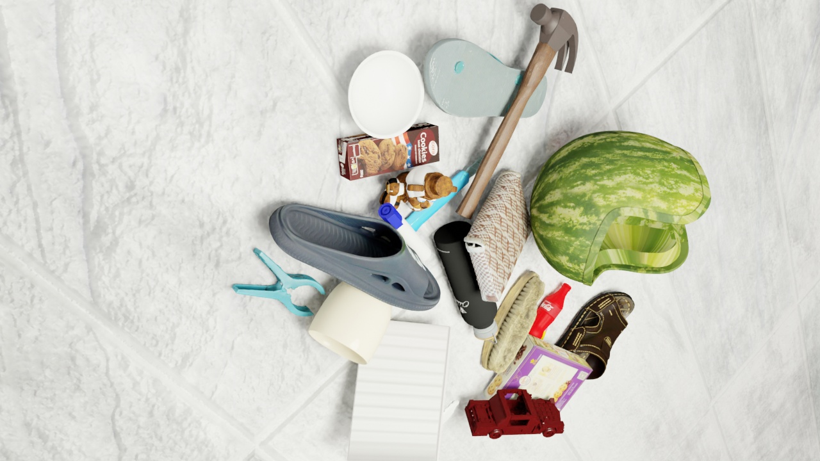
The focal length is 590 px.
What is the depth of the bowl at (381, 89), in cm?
76.5
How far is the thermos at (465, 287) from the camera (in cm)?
94.7
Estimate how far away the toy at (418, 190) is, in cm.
80.7
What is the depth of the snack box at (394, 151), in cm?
80.4
